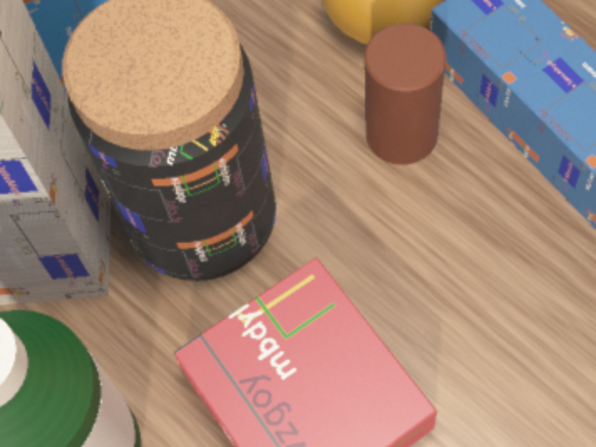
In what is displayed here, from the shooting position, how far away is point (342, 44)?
542 mm

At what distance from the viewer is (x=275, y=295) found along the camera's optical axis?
1.491ft

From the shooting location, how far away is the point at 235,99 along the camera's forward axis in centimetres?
38.9

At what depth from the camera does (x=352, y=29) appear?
512 millimetres

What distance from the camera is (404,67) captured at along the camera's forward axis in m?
0.454

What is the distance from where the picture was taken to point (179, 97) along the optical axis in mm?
377

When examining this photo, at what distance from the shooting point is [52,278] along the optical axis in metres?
0.469

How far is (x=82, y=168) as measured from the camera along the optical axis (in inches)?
18.04

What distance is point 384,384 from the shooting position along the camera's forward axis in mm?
435

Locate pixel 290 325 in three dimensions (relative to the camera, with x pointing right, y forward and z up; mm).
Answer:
(-3, 448, -42)
